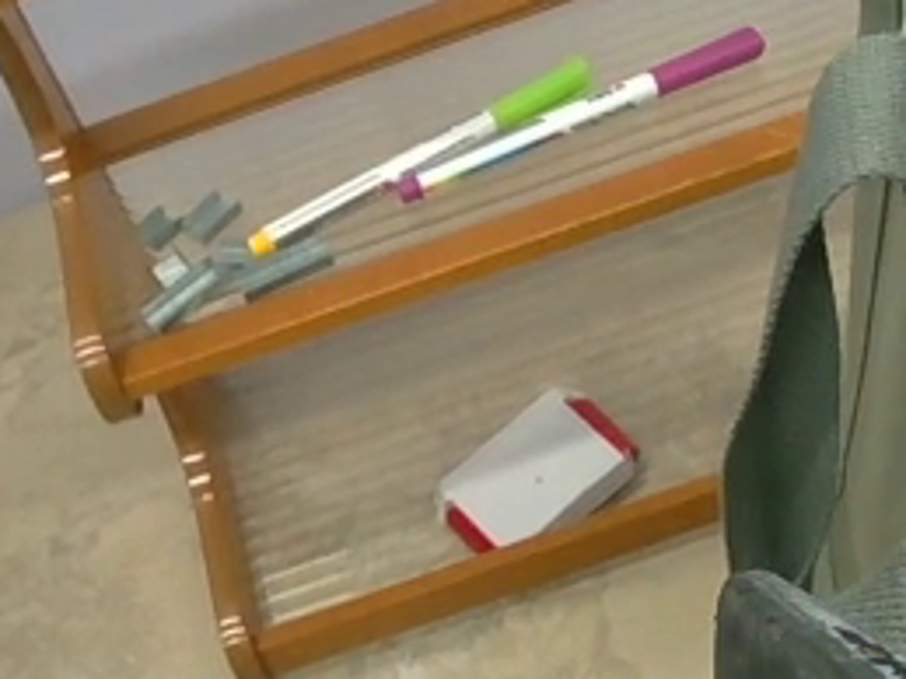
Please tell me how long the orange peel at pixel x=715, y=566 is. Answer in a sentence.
I don't see any orange peel in this image.

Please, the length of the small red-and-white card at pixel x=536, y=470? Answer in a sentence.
The maximum extent of the small red-and-white card at pixel x=536, y=470 is roughly 8.1 cm.

